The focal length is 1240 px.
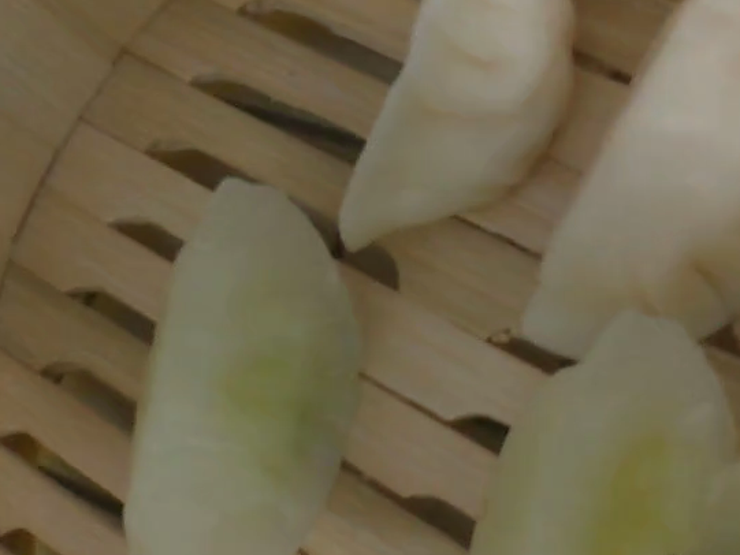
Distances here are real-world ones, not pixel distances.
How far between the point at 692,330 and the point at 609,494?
4.3 cm

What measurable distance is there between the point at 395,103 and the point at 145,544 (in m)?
0.072

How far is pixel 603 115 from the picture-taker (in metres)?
0.192

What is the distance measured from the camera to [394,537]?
0.617 feet

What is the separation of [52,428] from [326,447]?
0.173ft

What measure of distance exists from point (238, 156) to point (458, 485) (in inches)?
2.73

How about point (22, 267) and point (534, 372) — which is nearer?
point (534, 372)

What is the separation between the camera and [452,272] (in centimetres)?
19.5

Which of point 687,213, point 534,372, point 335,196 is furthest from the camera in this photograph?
point 335,196

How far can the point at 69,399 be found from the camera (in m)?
0.214

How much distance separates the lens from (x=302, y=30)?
21.9cm

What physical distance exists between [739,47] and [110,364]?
11.3 centimetres

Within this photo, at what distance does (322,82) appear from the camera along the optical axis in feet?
0.698

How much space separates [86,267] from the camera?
0.219m

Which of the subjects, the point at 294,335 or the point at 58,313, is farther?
the point at 58,313

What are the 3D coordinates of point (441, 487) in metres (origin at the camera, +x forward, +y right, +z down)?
(0.188, 0.011, 0.032)

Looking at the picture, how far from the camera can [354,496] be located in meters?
0.192

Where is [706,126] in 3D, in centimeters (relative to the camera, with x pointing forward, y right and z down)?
(16.5, 4.3, -1.9)

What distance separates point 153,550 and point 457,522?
0.047 meters

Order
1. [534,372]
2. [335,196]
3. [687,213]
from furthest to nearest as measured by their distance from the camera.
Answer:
[335,196], [534,372], [687,213]

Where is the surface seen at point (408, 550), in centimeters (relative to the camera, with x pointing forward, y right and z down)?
(18.7, 0.6, 4.2)

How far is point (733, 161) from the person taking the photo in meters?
0.165

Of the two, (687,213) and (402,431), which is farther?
(402,431)
